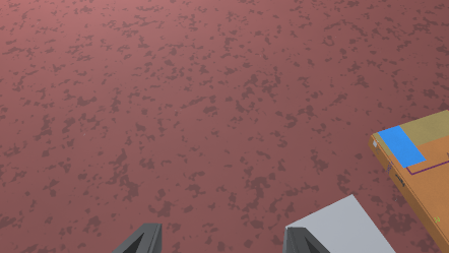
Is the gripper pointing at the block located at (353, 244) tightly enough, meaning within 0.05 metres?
No.
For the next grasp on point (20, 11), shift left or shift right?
Left.
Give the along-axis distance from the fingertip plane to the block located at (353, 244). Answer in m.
0.060 metres.
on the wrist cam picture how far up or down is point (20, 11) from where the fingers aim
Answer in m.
0.081 metres up.
